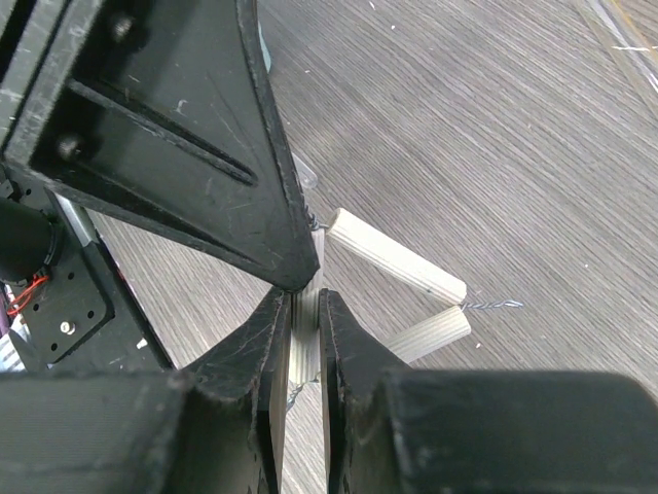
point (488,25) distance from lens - 31.9 cm
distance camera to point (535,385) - 3.4 cm
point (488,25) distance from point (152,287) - 31.4 cm
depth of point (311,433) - 28.1 cm
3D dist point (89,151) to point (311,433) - 23.0 cm
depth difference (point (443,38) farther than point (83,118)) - 22.5 cm
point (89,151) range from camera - 10.6 cm
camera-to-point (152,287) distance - 33.8 cm
